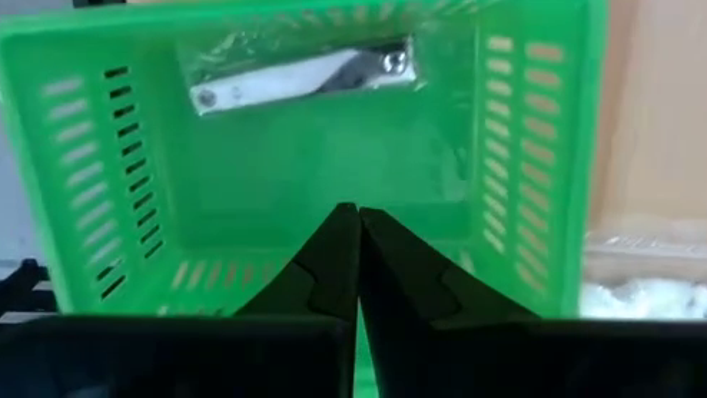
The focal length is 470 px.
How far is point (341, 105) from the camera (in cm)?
17.2
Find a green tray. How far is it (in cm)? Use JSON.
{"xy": [85, 169], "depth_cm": 14.6}
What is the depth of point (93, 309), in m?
0.150
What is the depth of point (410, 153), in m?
0.175
